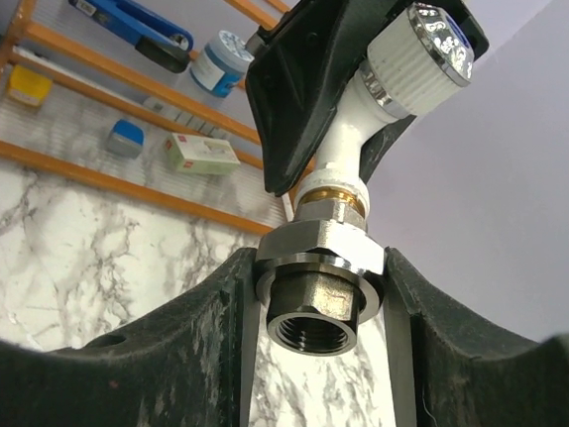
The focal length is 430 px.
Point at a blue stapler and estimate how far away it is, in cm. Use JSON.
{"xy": [160, 39], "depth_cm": 53.8}
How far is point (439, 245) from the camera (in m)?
0.82
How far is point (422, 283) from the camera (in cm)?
10.7
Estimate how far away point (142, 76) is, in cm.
51.2
